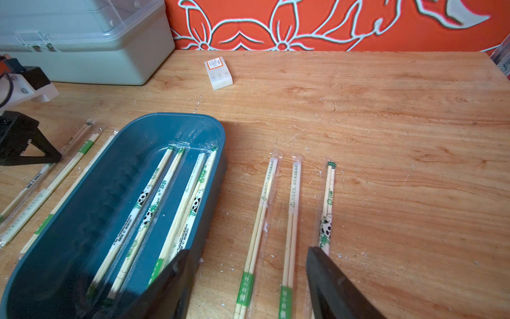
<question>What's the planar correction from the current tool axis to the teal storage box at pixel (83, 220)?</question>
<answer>Left by 204 millimeters, then down by 75 millimeters.</answer>
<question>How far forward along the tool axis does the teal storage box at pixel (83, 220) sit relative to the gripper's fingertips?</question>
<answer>Approx. 97 millimeters.</answer>
